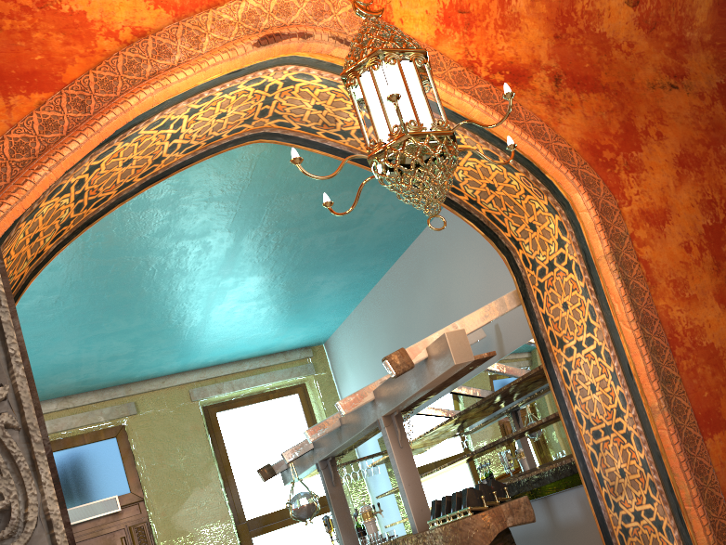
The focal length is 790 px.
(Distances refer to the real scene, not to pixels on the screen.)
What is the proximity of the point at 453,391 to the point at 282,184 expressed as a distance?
10.6 ft

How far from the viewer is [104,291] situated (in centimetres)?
860

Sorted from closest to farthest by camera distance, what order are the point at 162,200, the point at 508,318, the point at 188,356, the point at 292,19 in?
the point at 292,19 → the point at 162,200 → the point at 508,318 → the point at 188,356

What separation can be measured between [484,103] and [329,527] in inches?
583

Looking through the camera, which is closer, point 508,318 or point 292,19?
point 292,19

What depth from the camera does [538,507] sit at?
7.88 meters

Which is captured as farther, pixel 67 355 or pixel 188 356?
pixel 188 356

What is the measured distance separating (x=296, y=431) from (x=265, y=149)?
22.3 feet

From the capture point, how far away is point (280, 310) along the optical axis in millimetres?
10768

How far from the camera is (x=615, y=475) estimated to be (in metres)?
5.68

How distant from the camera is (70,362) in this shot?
1042 centimetres

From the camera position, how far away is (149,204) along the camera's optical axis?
23.2 feet

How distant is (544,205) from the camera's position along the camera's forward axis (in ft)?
19.6

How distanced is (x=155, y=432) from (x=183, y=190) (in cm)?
586

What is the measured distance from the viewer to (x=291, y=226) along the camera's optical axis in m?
8.23

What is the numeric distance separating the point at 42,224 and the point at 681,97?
4.75m

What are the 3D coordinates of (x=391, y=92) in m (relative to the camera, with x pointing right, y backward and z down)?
(0.12, -3.68, -0.79)

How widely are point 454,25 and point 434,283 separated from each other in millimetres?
3937

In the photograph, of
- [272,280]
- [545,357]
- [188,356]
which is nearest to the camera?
[545,357]

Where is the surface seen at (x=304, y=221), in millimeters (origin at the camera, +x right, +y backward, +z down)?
(-560, -8209, -482)

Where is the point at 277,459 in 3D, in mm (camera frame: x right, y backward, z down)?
(-1235, -12331, 2792)

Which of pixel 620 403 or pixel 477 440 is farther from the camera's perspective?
pixel 477 440

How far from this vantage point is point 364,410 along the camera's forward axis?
7.68 metres
